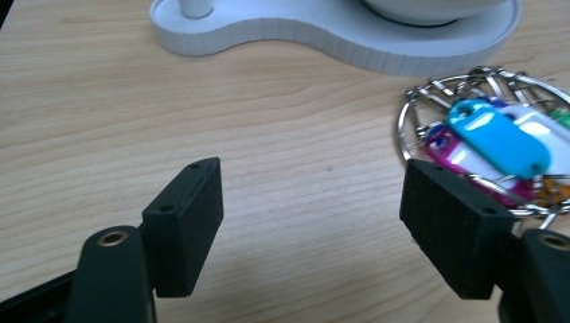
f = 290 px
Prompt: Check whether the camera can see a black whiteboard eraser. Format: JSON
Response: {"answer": false}

